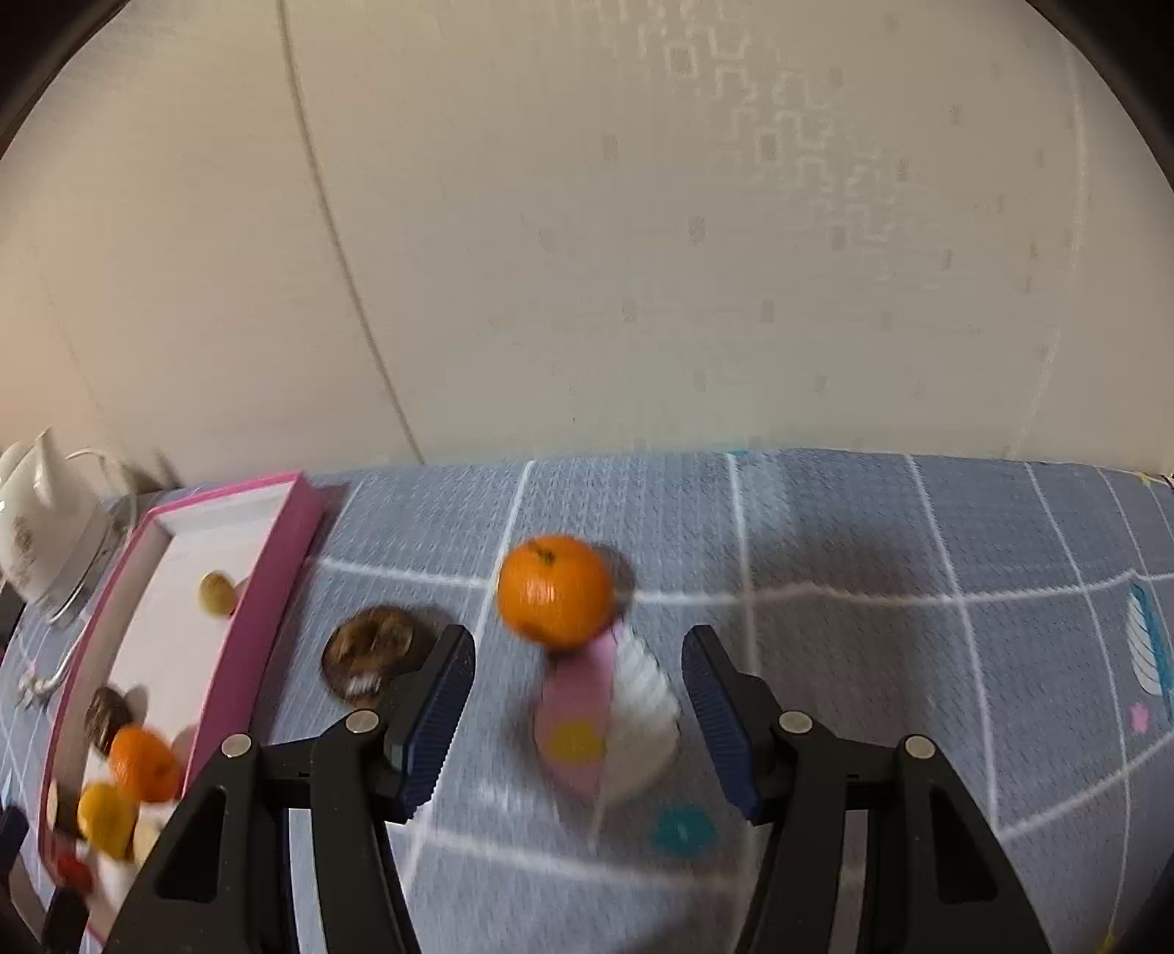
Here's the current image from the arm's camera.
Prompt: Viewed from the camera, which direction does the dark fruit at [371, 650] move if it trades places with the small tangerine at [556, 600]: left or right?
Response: Right.

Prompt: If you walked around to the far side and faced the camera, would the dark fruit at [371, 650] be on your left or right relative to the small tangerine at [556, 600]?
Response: Right.

